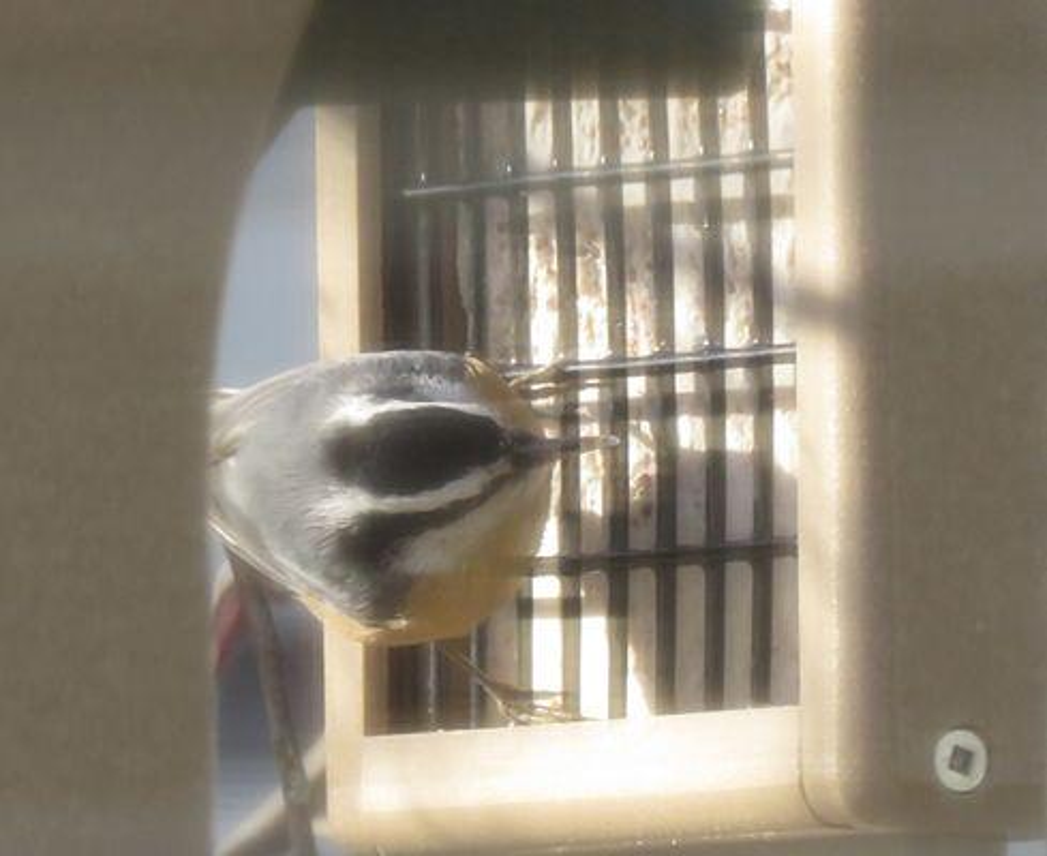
the vertical metal bar @ x=759, y=377 longest dimension (m):
0.125
the bird @ x=386, y=488 width (real) (m):
0.053
depth at the bird @ x=386, y=488 (m):
0.669
3D distance between the vertical metal bar @ x=759, y=377 and the bird @ x=386, y=488 (m):
0.077
